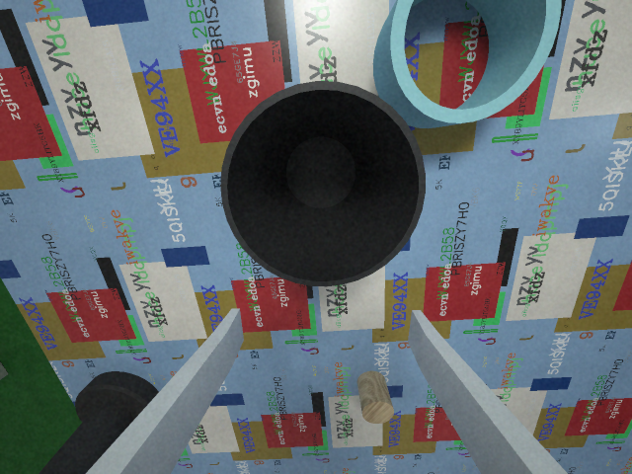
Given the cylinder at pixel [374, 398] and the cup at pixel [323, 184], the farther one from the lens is the cylinder.
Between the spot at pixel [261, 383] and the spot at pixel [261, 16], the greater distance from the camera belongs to the spot at pixel [261, 383].
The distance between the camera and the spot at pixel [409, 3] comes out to 5.3 in.
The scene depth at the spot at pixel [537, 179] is 8.3 in.
